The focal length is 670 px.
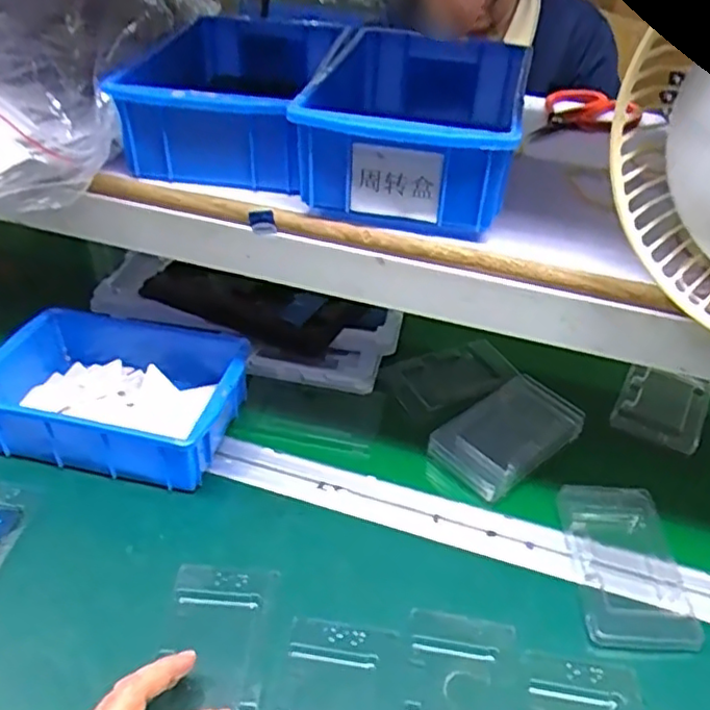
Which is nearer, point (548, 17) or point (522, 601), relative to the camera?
point (522, 601)

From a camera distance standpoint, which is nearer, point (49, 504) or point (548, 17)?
point (49, 504)

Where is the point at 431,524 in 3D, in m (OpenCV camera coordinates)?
(0.061, 0.134, 0.532)

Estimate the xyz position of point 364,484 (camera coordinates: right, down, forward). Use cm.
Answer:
(0.8, 10.8, 55.9)

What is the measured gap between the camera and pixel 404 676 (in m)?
0.430

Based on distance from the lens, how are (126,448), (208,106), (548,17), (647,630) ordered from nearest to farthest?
1. (208,106)
2. (647,630)
3. (126,448)
4. (548,17)

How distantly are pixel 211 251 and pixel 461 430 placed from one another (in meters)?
0.263

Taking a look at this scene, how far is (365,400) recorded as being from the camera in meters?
0.627

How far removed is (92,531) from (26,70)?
0.326 meters

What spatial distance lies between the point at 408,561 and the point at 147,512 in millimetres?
203

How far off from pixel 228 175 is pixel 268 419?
0.243 meters

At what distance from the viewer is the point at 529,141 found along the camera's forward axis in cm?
52.8

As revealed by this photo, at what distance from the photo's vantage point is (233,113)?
40.3 centimetres

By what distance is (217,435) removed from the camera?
1.852 ft

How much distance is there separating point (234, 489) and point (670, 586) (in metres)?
0.337

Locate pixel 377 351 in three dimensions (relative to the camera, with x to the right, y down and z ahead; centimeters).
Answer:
(2.2, -0.4, 66.2)

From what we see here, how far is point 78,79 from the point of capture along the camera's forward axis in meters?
0.433

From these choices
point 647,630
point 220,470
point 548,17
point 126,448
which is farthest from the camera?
point 548,17

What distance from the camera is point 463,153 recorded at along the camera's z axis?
36.5 centimetres

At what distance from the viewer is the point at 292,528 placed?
51.7 centimetres

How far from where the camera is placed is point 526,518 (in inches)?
21.21

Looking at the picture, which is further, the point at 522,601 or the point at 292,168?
the point at 522,601

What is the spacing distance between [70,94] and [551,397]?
44.6cm
